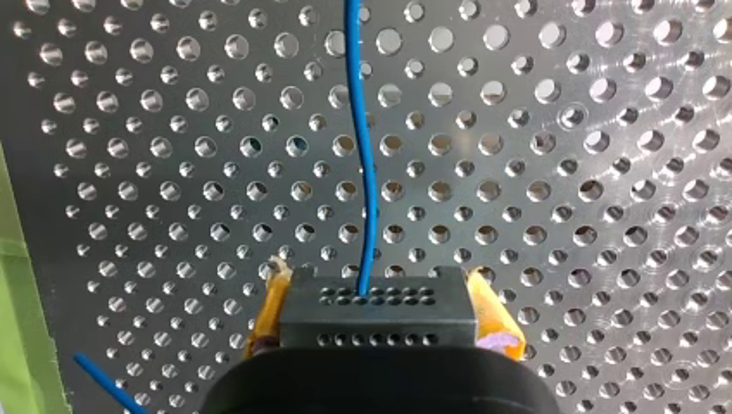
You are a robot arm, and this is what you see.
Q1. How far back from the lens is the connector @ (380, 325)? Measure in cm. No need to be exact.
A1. 11

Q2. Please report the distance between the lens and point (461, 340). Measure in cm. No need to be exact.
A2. 11

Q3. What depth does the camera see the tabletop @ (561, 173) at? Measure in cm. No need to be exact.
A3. 21

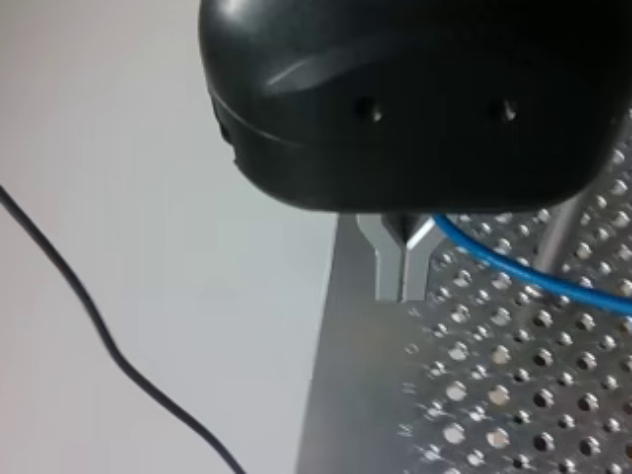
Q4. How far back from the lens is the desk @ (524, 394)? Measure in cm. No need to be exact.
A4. 28

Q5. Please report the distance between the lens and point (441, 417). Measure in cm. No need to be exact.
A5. 28

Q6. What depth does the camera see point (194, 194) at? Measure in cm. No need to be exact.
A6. 38

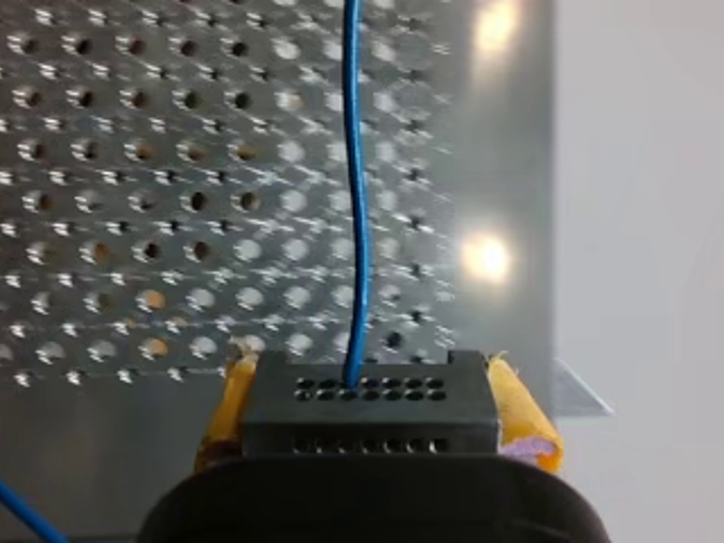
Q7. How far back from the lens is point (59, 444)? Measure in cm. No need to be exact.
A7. 28

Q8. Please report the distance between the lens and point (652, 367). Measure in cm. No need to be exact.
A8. 32

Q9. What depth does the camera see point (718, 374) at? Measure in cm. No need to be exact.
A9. 33

